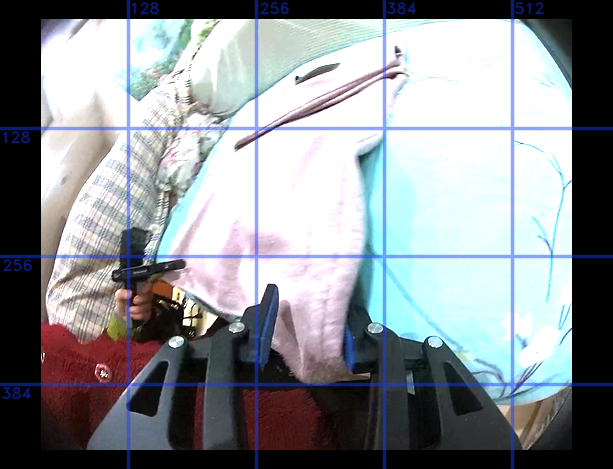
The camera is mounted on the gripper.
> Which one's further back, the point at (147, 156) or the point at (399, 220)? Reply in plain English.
The point at (147, 156) is farther.
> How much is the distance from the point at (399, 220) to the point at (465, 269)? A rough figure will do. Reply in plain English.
Close to 60 mm.
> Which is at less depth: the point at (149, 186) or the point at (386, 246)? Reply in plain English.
That's the point at (386, 246).
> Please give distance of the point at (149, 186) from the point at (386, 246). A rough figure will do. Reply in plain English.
My estimate is 864 mm.
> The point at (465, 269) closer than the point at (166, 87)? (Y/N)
Y.
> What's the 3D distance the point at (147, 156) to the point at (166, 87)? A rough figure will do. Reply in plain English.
408 mm or so.
